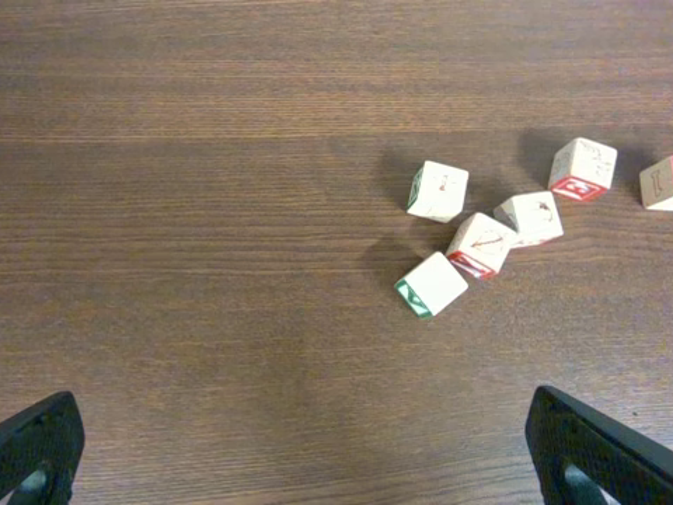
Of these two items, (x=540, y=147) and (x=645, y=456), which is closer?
(x=645, y=456)

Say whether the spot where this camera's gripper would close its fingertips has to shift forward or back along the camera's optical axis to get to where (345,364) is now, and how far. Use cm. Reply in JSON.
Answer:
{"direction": "forward", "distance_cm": 21.2}

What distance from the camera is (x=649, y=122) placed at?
0.376 meters

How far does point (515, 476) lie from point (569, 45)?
13.27 inches

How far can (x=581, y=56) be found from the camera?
0.385 metres

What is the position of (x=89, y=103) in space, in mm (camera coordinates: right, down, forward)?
(-188, -114, 333)

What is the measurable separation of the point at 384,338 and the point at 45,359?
0.227 m

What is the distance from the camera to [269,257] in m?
0.319

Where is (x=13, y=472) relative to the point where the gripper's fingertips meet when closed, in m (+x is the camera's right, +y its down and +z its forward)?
(-0.046, 0.002, -0.025)

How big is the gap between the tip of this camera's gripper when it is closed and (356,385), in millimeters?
217

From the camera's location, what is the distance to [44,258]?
302 mm

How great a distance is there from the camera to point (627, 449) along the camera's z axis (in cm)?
7.4

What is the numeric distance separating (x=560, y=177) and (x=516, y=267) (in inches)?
2.80

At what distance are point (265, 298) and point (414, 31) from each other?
24.8 centimetres

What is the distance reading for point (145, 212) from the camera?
318 millimetres

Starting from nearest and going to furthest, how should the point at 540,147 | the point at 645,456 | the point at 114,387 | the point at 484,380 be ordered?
the point at 645,456 < the point at 114,387 < the point at 484,380 < the point at 540,147

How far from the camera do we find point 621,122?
374 millimetres

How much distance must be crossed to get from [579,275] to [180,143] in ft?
1.010

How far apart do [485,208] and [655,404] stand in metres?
0.175

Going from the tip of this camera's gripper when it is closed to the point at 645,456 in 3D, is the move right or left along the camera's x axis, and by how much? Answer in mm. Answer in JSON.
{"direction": "right", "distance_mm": 54}

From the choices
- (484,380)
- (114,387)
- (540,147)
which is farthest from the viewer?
(540,147)

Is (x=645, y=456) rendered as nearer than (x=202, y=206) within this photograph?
Yes

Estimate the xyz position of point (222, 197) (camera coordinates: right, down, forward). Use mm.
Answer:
(-83, -40, 326)

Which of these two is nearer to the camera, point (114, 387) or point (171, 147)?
point (114, 387)

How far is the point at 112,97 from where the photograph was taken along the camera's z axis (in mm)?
336

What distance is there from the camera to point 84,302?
299 millimetres

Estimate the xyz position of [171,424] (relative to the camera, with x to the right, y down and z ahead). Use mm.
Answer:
(-106, 111, 286)
